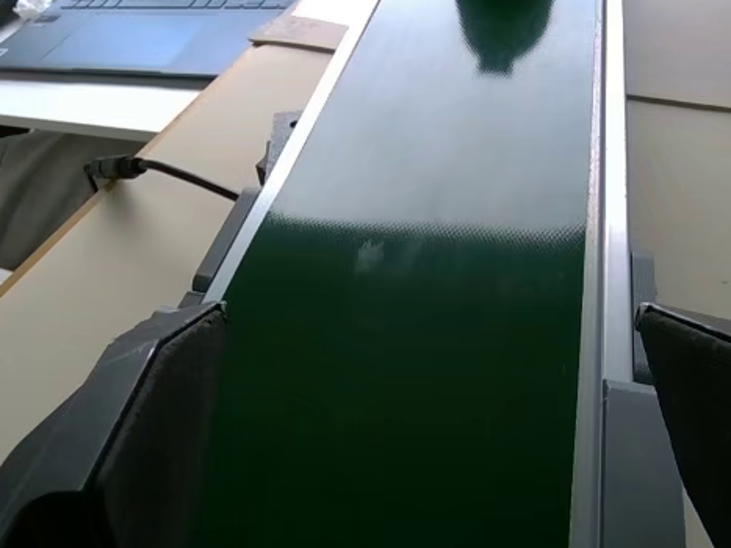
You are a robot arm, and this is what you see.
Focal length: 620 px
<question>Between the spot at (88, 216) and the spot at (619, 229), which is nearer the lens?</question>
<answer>the spot at (619, 229)</answer>
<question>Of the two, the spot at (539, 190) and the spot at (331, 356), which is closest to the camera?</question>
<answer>the spot at (331, 356)</answer>
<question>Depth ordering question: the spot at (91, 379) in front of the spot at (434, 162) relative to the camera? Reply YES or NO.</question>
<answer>YES</answer>
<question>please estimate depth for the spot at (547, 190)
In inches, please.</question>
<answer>~6.8 in</answer>
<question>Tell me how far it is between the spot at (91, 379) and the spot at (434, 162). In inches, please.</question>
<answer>~5.4 in</answer>
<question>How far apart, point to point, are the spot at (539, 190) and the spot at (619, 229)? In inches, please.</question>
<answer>~1.1 in</answer>
